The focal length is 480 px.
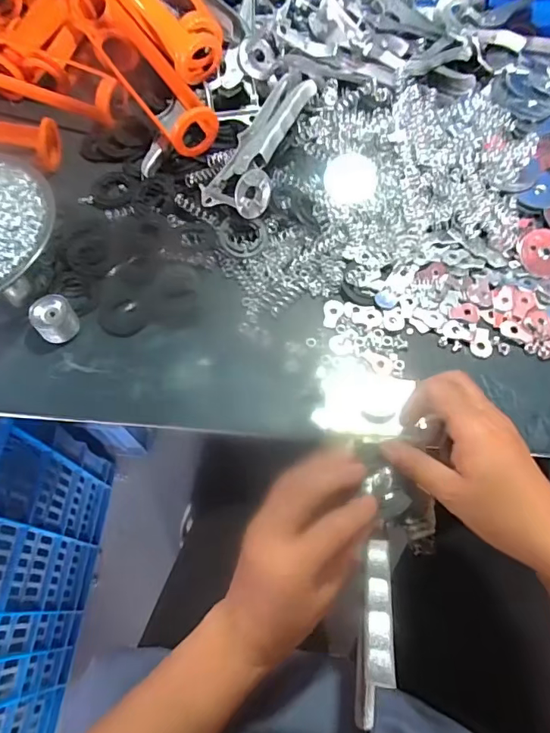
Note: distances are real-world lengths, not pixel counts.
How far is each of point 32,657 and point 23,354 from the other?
1.828ft

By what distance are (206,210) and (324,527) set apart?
32.9cm

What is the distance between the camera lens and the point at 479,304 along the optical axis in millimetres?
440

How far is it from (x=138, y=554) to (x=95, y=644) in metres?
0.162

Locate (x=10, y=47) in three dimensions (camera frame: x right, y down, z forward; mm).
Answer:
(-309, -372, 556)

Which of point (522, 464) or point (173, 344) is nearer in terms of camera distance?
point (522, 464)

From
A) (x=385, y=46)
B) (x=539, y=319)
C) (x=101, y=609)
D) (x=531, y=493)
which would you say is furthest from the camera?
(x=101, y=609)

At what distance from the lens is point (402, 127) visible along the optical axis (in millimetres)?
470

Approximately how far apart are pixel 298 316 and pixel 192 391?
0.385ft

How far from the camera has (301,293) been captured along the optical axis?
1.474ft

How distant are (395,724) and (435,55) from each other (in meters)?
0.615

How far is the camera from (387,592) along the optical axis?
0.298 metres

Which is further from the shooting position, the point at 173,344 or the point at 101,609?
the point at 101,609

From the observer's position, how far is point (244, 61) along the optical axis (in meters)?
0.508

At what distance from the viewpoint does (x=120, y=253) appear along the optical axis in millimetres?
474

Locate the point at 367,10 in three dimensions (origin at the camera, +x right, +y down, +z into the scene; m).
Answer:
(0.096, -0.371, 0.496)

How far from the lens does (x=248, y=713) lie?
0.358m

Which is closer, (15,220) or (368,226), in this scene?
(15,220)

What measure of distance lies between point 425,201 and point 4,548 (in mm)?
659

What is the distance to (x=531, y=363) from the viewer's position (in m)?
0.418

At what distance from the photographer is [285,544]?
30.0 cm

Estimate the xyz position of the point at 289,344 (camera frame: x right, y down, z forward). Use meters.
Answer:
(0.013, -0.019, 0.426)

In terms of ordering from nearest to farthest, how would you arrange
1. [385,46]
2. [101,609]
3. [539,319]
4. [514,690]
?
[514,690] → [539,319] → [385,46] → [101,609]
